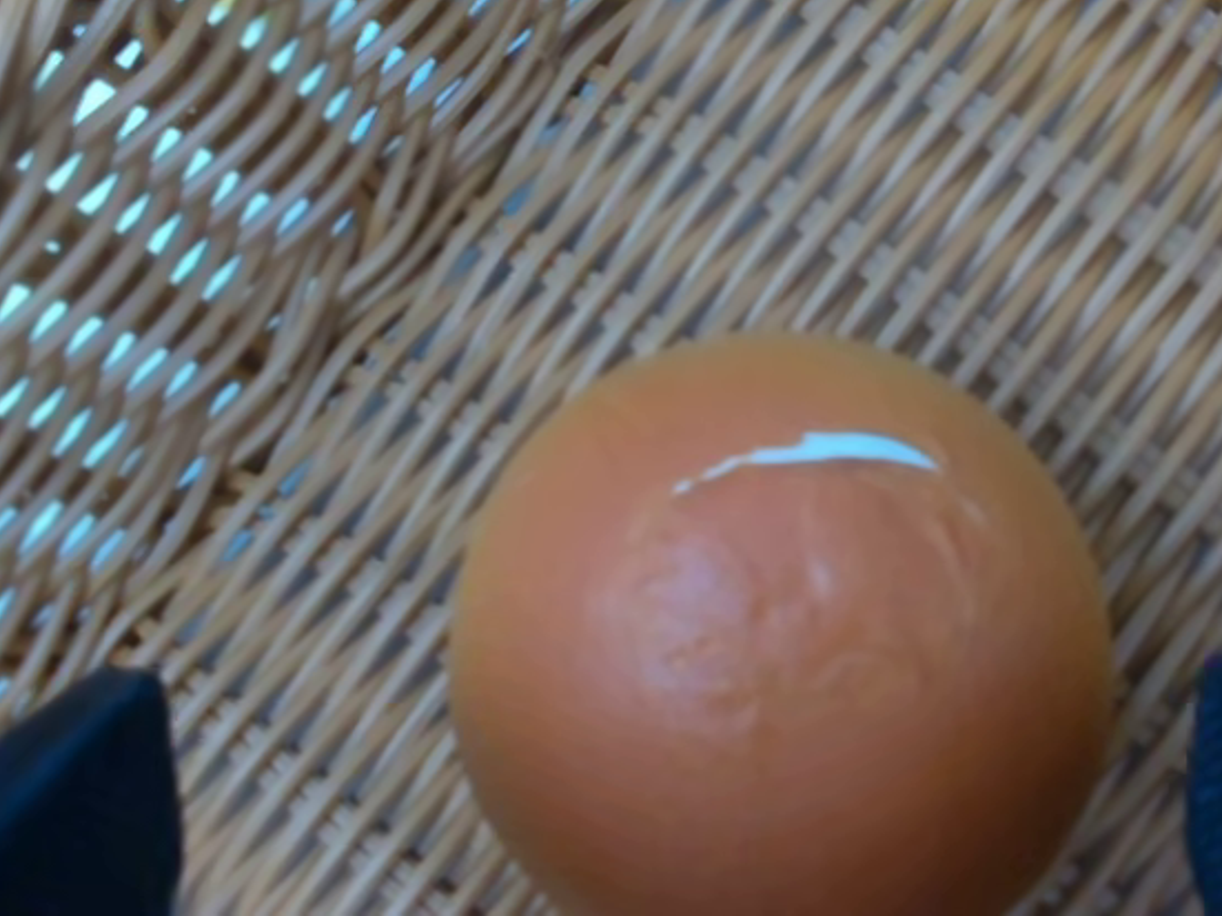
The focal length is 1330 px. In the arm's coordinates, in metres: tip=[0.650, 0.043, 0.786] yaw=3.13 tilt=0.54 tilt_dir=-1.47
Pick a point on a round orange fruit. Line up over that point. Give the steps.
Round orange fruit: pixel (781, 628)
Spot straight below the gripper: (686, 735)
Offset right in the image ≈ 0.009 m
Offset up in the image ≈ 0.010 m
Image right, in the arm's axes = (cos(yaw), sin(yaw)) = (cos(3.13), sin(3.13)) = (-1.000, 0.012)
Image up, in the arm's axes = (-sin(yaw), cos(yaw)) = (-0.012, -1.000)
Move = offset right · image right + offset up · image up = 0.009 · (-1.000, 0.012) + 0.010 · (-0.012, -1.000) = (-0.009, -0.010) m
New position = tip + move = (0.650, 0.043) + (-0.009, -0.010) = (0.641, 0.033) m
Distance to move = √((-0.009)² + (-0.010)²) = 0.013 m
Lined up before the move (within 0.02 m)? 0.013 < 0.02, so yes
